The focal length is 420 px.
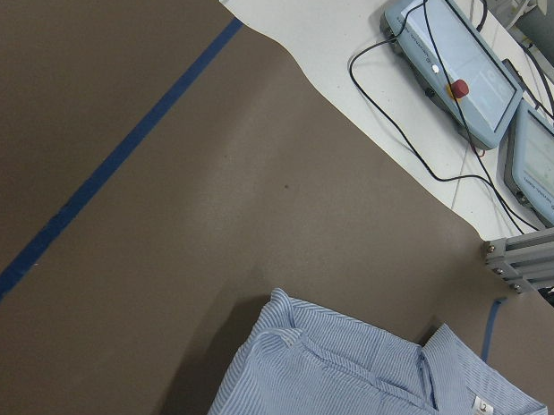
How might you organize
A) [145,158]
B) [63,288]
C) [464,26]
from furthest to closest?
[464,26]
[145,158]
[63,288]

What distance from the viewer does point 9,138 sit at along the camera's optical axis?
0.262m

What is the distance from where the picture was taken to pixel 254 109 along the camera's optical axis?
1.214 feet

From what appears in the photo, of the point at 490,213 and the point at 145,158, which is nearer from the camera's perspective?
the point at 145,158

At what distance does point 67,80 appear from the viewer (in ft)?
0.959

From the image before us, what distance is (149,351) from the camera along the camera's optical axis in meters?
0.268

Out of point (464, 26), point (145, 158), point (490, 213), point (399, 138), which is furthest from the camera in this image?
point (464, 26)

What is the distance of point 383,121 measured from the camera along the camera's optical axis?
2.063 feet

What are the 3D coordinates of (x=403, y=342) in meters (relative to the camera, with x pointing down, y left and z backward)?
(0.123, -0.115, -0.378)

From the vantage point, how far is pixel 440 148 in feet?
2.239

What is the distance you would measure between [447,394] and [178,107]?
34.4cm

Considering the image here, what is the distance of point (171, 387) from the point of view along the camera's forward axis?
0.268m

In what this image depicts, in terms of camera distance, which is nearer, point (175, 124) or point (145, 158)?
point (145, 158)

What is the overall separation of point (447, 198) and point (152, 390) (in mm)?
537

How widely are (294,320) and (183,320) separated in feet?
0.296

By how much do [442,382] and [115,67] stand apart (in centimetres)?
38.2

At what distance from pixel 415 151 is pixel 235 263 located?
433 millimetres

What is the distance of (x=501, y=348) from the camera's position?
0.449m

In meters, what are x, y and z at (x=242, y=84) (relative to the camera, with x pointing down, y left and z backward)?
(-0.110, 0.030, -0.372)

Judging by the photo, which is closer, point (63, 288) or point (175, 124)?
point (63, 288)

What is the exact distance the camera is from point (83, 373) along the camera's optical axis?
0.807 feet

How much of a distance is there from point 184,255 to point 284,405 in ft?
0.431

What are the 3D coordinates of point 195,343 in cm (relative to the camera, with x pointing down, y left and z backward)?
(9.3, 5.6, -28.5)
